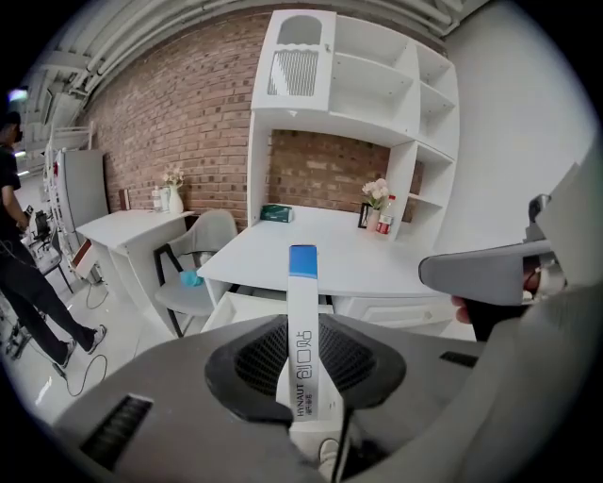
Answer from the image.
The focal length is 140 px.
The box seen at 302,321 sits 10 centimeters from the camera.
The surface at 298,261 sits 11 centimeters from the camera.
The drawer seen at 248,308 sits 43 centimeters from the camera.
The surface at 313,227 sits 73 centimeters from the camera.
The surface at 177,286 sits 62 centimeters from the camera.
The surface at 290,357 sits 9 centimeters from the camera.
